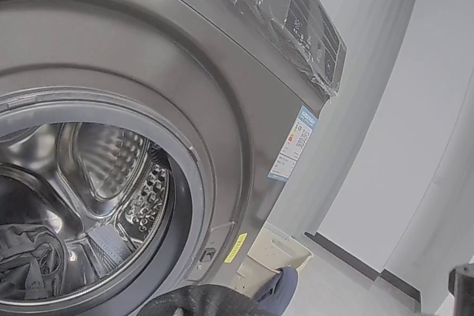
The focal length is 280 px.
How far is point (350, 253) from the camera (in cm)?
222.2
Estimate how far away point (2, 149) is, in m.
0.41
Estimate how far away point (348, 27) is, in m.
1.39
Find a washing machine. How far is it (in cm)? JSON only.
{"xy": [61, 66], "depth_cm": 17.3}
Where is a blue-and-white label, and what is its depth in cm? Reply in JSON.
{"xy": [305, 122], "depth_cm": 38.1}
